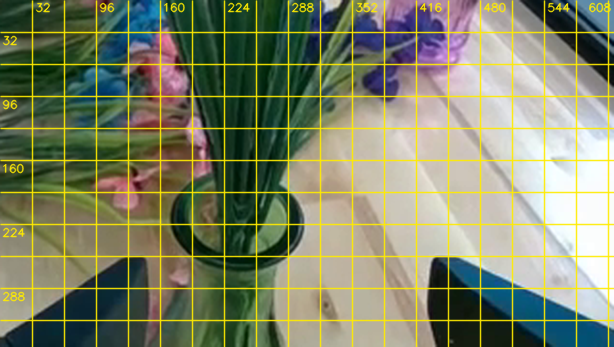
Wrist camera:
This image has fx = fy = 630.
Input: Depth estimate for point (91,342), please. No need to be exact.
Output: 3 inches
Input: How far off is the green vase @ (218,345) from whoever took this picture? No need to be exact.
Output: 8 inches
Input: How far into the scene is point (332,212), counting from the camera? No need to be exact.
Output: 14 inches
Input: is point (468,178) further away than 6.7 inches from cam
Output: yes
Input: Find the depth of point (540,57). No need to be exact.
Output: 20 inches
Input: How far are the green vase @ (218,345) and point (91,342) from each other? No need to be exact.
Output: 5 inches
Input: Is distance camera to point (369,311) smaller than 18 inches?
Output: yes
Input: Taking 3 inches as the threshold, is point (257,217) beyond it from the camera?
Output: yes
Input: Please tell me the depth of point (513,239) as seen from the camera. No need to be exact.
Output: 14 inches
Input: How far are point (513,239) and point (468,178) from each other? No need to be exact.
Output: 2 inches
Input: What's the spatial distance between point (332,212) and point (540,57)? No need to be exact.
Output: 10 inches
